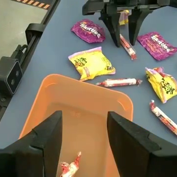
The fingertips would draw level with the orange bin near <80, 123> after a forward move of 12.6 cm.
In the wrist view, the vertical jog that puts the tool tip in line with the orange bin near <80, 123> is 8.6 cm down.
